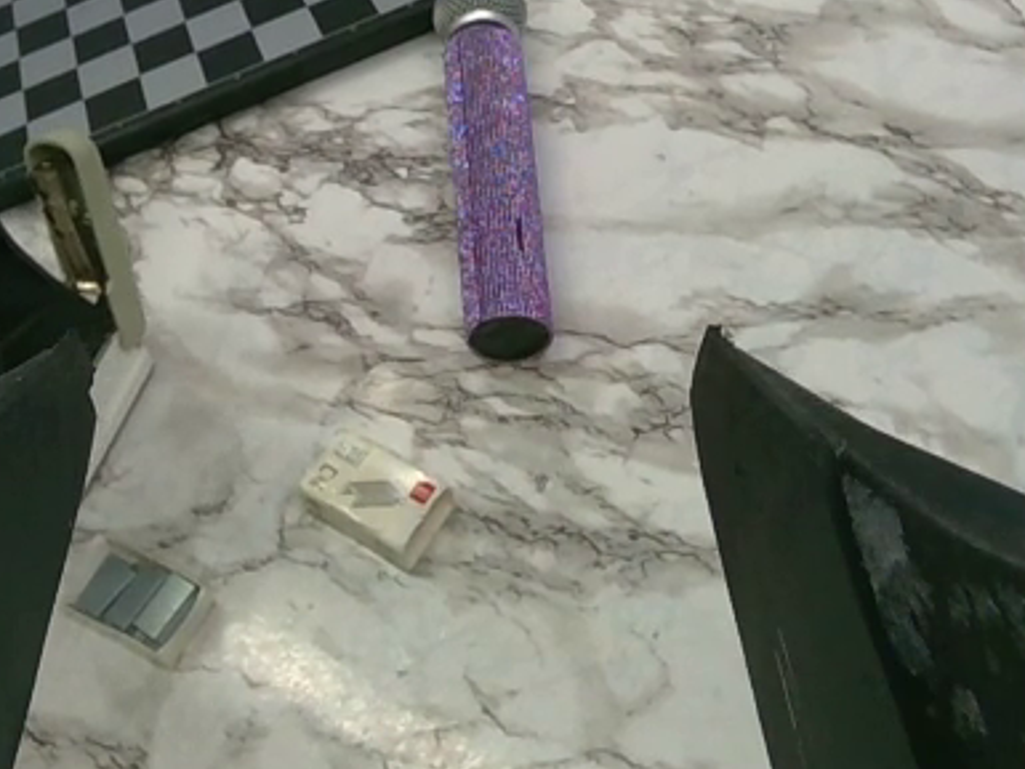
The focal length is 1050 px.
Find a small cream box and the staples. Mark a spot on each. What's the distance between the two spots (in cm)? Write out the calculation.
Small cream box: at (376, 501), depth ≈ 39.9 cm
Staples: at (134, 597), depth ≈ 40.1 cm
Offset in the image plane ≈ 10.1 cm
Depth offset = 40.1 - 39.9 = 0.2 cm
Straight-line distance = √(offset in the image plane² + depth offset²) = √(10.1² + 0.2²) = 10.1 cm
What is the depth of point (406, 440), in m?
0.433
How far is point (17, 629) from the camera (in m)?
0.122
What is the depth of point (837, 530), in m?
0.098
